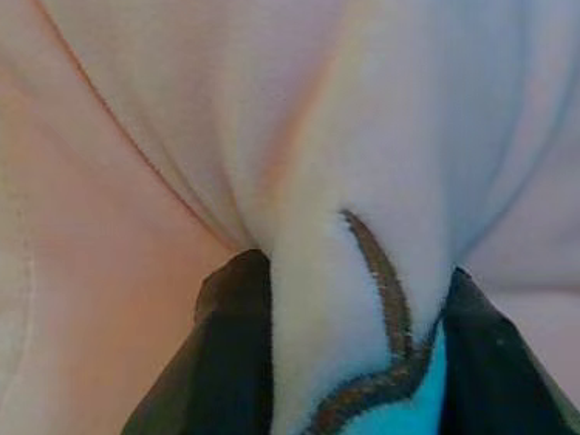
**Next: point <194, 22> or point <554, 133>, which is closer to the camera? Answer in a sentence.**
Of point <194, 22> and point <554, 133>, the camera is closer to point <194, 22>.

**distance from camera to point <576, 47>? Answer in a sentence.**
The z-distance from the camera to point <576, 47> is 0.100 m.

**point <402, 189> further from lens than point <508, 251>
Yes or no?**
no

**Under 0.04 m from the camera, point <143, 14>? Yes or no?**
no

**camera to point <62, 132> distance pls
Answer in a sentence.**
Point <62, 132> has a depth from the camera of 0.102 m.

